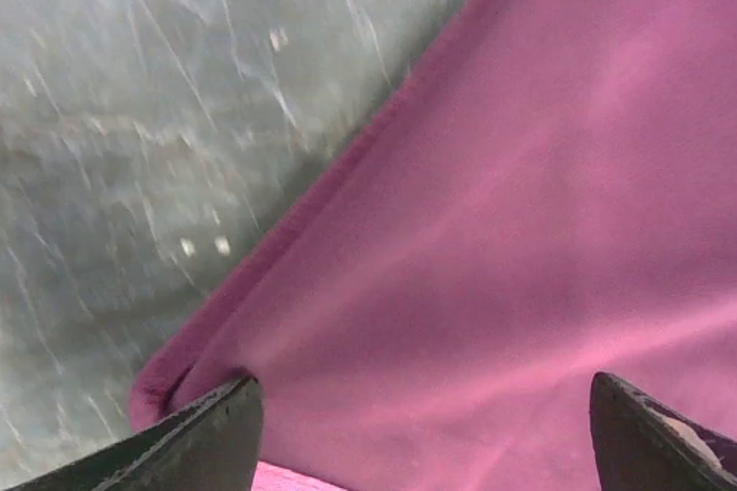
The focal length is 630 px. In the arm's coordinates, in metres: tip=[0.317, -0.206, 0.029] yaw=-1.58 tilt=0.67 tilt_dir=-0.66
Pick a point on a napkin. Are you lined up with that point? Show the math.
Napkin: pixel (617, 224)
Where the gripper would land if it went straight down: (394, 362)
Error right in the picture: about 0.073 m
Error up in the picture: about 0.029 m
Picture right, in the arm's axes = (cos(yaw), sin(yaw)) = (cos(-1.58), sin(-1.58)) = (-0.009, -1.000)
Picture up, in the arm's axes = (-sin(yaw), cos(yaw)) = (1.000, -0.009)
Move = error right * picture right + error up * picture up = 0.073 * (-0.009, -1.000) + 0.029 * (1.000, -0.009) = (0.028, -0.073) m
Target = tip + move = (0.317, -0.206) + (0.028, -0.073) = (0.345, -0.279) m
Distance to move = sqrt(0.028^2 + (-0.073)^2) = 0.078 m
Lined up (within 0.02 m)? 0.078 >= 0.02, so no
